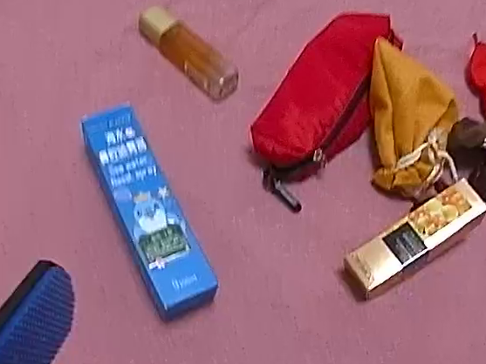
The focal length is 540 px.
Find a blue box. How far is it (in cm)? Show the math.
Location: (147, 208)
Edge pixels: (119, 223), (175, 196)
Apparent span = sqrt((175 - 119)^2 + (223 - 196)^2) = 62 px
True span ≈ 4.7 cm
Depth = focal length * true span / apparent span = 540 * 4.7 / 62 = 40.9 cm
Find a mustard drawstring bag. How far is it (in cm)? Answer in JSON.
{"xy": [404, 111], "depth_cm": 47.2}
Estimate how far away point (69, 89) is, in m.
0.489
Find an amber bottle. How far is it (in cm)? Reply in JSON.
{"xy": [189, 52], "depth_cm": 51.2}
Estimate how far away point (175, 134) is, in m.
0.485
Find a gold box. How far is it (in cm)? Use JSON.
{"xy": [415, 237], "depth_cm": 41.6}
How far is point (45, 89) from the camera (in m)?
0.484
